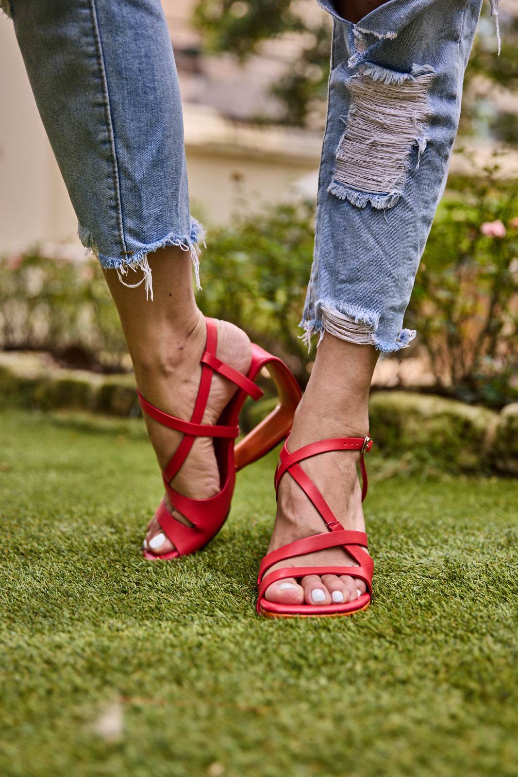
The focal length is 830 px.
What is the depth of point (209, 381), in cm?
68.5
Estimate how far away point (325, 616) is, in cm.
55.9
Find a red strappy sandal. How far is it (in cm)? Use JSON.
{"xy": [225, 442], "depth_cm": 70.7}
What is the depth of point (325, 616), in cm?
55.8
